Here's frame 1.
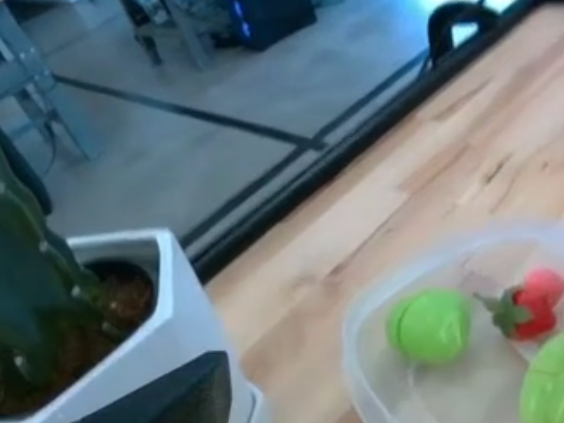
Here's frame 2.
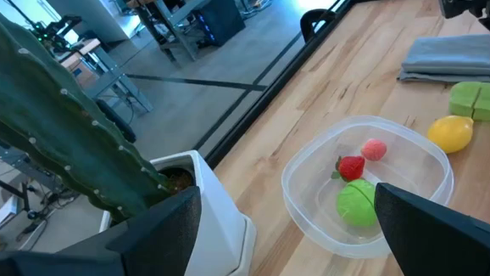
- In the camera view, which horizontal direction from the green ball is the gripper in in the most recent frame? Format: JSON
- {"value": "left"}
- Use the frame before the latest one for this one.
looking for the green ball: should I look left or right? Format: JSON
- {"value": "right"}
